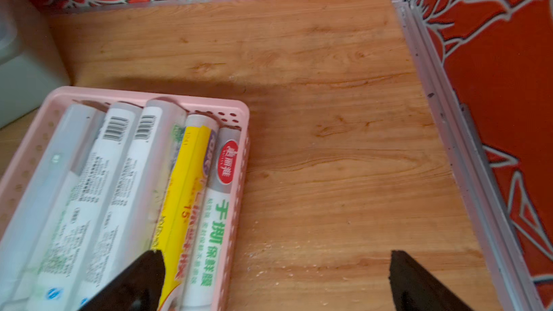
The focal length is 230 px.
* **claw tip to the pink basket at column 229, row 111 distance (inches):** 8.2
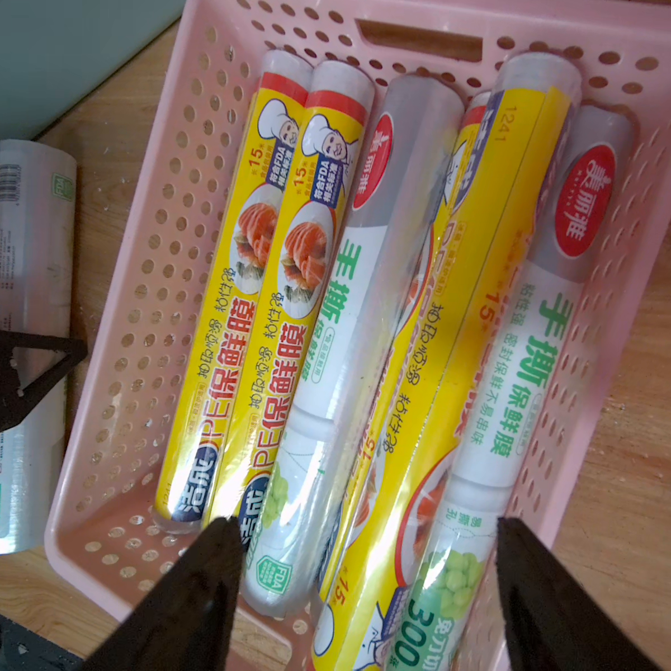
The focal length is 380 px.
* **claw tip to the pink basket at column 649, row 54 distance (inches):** 8.0
